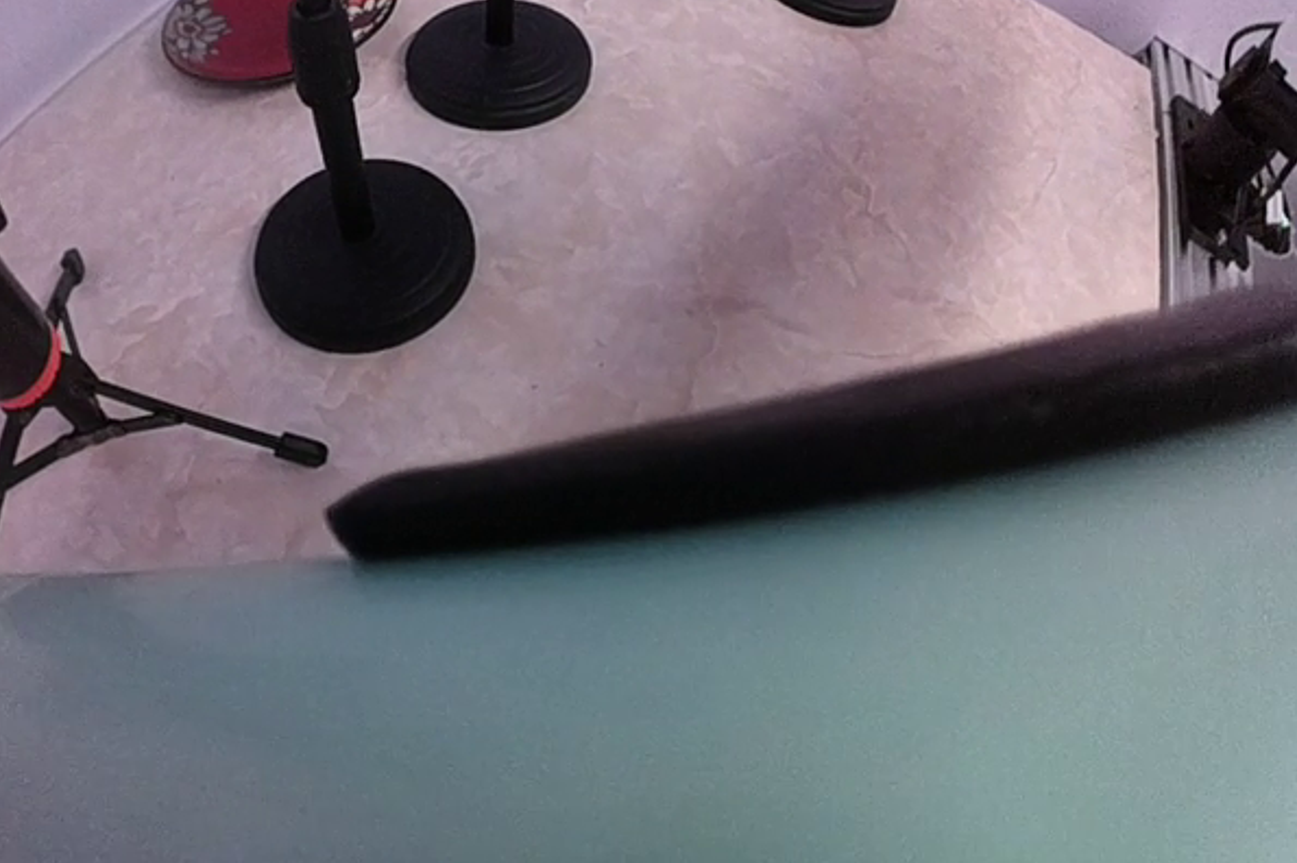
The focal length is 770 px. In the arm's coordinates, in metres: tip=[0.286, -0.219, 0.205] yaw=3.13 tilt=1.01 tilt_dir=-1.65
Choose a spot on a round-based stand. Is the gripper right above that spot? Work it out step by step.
Round-based stand: pixel (341, 297)
Going straight down, the gripper lands at: (564, 755)
Gap right in the image ≈ -0.104 m
Gap up in the image ≈ 0.190 m
Image right, in the arm's axes = (cos(yaw), sin(yaw)) = (cos(3.13), sin(3.13)) = (-1.000, 0.012)
Image up, in the arm's axes = (-sin(yaw), cos(yaw)) = (-0.012, -1.000)
Move = gap right · image right + gap up · image up = -0.104 · (-1.000, 0.012) + 0.190 · (-0.012, -1.000) = (0.102, -0.191) m
Goal = tip + move = (0.286, -0.219) + (0.102, -0.191) = (0.388, -0.410) m
Distance to move = √(0.102² + (-0.191)²) = 0.217 m
Lined up (within 0.02 m)? 0.217 ≥ 0.02, so no
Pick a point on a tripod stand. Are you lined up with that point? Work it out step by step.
Tripod stand: pixel (75, 395)
Going straight down, the gripper lands at: (564, 755)
Gap right in the image ≈ -0.201 m
Gap up in the image ≈ 0.115 m
Image right, in the arm's axes = (cos(yaw), sin(yaw)) = (cos(3.13), sin(3.13)) = (-1.000, 0.012)
Image up, in the arm's axes = (-sin(yaw), cos(yaw)) = (-0.012, -1.000)
Move = gap right · image right + gap up · image up = -0.201 · (-1.000, 0.012) + 0.115 · (-0.012, -1.000) = (0.200, -0.117) m
Goal = tip + move = (0.286, -0.219) + (0.200, -0.117) = (0.486, -0.336) m
Distance to move = √(0.200² + (-0.117)²) = 0.232 m
Lined up (within 0.02 m)? 0.232 ≥ 0.02, so no
